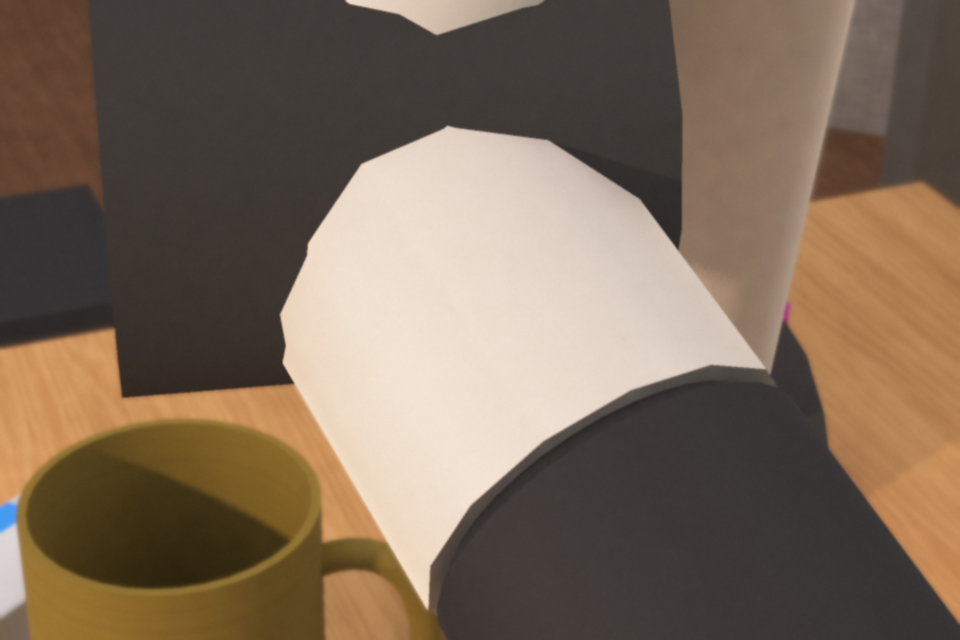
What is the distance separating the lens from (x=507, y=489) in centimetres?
24.0

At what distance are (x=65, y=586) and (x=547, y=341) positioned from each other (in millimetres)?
355

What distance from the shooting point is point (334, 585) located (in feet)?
2.45

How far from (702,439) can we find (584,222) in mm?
36

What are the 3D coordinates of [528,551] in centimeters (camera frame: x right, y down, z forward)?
(0.6, 2.7, 23.4)

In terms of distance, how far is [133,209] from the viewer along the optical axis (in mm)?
256

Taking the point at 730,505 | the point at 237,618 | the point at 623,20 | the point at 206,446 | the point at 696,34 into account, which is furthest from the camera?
the point at 206,446

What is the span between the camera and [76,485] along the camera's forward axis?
0.63 meters

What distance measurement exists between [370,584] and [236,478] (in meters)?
0.12

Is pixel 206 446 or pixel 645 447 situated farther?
pixel 206 446

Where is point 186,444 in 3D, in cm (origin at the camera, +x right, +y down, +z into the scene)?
(-9.4, 4.0, 64.0)

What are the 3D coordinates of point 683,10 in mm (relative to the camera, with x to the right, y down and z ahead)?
(36, -55, 352)

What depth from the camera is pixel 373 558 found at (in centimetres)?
60.5

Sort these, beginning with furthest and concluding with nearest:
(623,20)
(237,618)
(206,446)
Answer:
(206,446) → (237,618) → (623,20)

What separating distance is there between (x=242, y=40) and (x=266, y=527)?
40.3cm

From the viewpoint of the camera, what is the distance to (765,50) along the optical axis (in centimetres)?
35.7

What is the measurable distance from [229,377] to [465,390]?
0.05 meters

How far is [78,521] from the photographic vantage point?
0.63 metres

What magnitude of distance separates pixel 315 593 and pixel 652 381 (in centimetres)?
37.7

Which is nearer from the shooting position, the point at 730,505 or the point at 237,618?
the point at 730,505

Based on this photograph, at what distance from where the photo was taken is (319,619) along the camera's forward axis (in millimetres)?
611

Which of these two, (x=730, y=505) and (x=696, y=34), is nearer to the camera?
(x=730, y=505)

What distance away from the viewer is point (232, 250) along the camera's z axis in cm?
26.0
